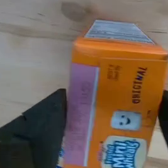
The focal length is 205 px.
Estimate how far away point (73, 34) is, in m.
0.21
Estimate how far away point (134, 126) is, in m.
0.09
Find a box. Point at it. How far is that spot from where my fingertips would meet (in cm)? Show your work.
Where the fingertips would meet: pixel (115, 97), depth ≈ 10.9 cm
Box: pixel (120, 100), depth ≈ 9.0 cm
Forward = object depth - fingertip depth = 9.0 - 10.9 = -1.9 cm
Right of the fingertips ≈ 0.0 cm
Down from the fingertips ≈ -0.2 cm
Straight-line distance = √(forward² + right² + down²) = √((-1.9)² + 0.0² + (-0.2)²) = 1.9 cm
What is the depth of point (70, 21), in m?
0.20
